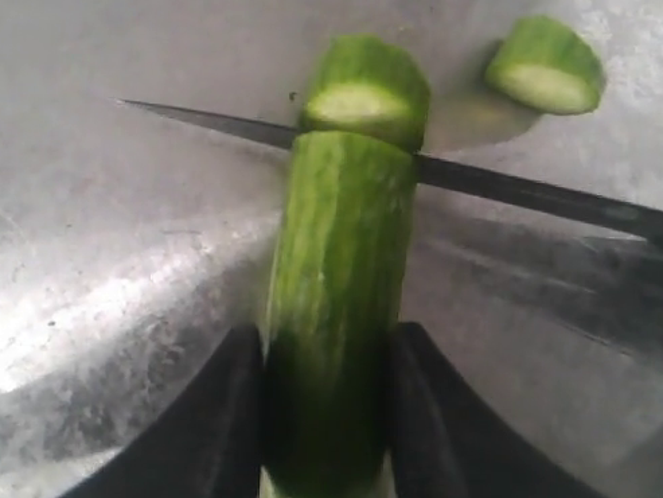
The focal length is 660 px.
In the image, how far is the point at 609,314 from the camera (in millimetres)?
162

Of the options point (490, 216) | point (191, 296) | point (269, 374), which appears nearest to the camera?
point (269, 374)

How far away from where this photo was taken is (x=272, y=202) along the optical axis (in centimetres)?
14.0

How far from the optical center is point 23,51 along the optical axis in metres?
0.13

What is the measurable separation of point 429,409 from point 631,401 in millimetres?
95

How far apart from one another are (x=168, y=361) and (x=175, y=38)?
69 mm

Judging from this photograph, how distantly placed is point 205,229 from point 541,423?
0.09 m

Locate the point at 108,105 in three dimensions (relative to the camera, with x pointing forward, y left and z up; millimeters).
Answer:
(138, 47, 30)

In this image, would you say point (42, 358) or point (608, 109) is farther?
point (608, 109)

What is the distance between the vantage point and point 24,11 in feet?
0.44

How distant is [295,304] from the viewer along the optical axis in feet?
0.36

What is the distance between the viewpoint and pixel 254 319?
134 mm

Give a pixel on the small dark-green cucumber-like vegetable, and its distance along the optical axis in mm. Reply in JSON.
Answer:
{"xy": [339, 308], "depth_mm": 107}

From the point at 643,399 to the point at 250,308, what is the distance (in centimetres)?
9.7

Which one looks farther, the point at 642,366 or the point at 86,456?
the point at 642,366

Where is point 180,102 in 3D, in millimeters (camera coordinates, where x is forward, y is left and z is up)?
(141, 33, 32)

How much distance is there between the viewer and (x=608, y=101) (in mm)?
165

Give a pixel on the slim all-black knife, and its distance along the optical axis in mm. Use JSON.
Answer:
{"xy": [507, 189], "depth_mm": 152}

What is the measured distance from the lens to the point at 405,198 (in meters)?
0.12
